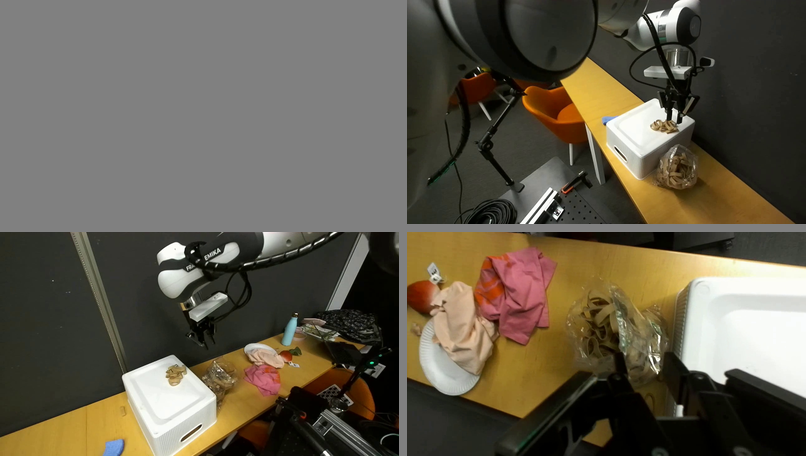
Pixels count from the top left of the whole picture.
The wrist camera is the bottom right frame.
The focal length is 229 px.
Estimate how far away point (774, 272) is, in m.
0.430
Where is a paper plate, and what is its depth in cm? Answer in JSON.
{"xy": [444, 372], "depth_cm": 64.3}
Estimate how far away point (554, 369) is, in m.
0.560
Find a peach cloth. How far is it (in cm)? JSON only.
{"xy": [464, 328], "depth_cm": 52.9}
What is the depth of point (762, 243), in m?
1.103
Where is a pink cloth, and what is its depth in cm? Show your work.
Location: (525, 294)
Opposite edges: (508, 337), (519, 250)
Apparent size = √((519 − 508)² + (337 − 250)²) = 88 px
True size ≈ 20.9 cm
Distance from the camera = focal length × true size ÷ apparent size = 229 × 20.9 ÷ 88 = 54.4 cm
